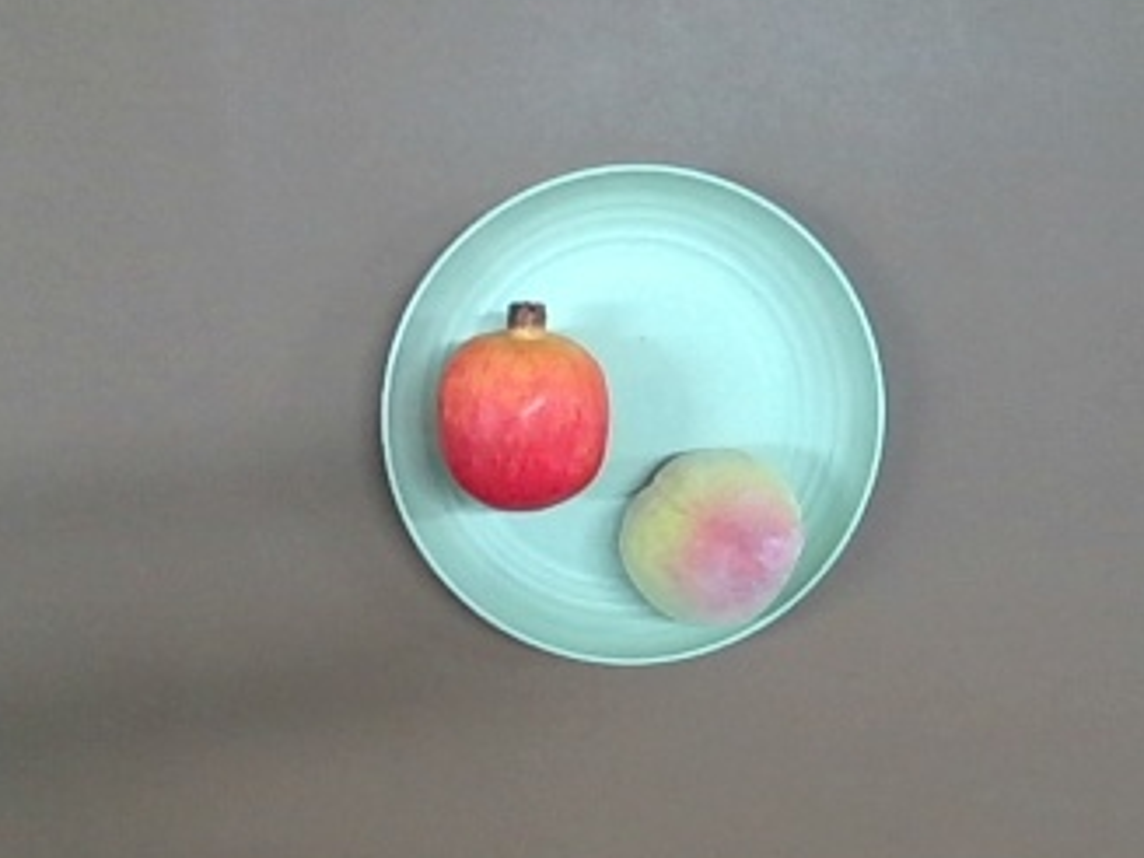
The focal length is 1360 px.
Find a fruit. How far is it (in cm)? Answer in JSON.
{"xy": [526, 390], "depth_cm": 54.2}
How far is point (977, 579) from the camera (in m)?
0.650
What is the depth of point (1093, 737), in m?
0.670
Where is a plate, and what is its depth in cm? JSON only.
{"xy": [729, 330], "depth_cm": 61.8}
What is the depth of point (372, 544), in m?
0.633
